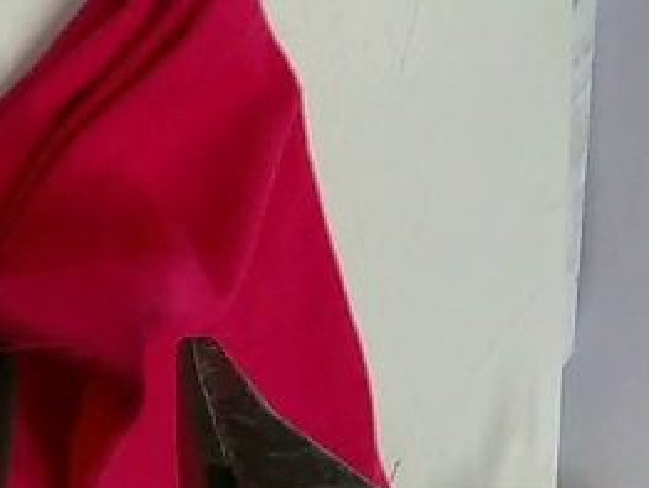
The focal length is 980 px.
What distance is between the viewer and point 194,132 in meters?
0.184

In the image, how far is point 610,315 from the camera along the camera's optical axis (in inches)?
25.33

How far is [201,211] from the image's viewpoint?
18.8 cm

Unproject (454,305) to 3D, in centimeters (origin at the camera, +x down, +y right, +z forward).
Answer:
(2.4, 4.8, 39.2)

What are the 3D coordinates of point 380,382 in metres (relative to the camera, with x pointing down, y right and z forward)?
(0.048, 0.018, 0.347)

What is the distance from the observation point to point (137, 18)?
0.165 m

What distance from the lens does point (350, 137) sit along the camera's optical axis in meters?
0.267

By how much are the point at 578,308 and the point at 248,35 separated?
501mm

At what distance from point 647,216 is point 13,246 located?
1.534 ft

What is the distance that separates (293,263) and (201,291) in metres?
0.059

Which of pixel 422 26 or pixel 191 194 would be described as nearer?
pixel 191 194

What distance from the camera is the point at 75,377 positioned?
179 mm

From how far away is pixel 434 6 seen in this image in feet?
0.949

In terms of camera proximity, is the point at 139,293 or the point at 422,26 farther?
the point at 422,26

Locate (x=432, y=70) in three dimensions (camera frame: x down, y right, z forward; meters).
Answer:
(-0.052, 0.031, 0.302)

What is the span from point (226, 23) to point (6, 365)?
0.078 metres

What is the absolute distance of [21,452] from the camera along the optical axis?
177mm

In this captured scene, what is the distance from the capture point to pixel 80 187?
163 mm

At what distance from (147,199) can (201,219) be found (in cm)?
1.5

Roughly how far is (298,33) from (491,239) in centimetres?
19.9
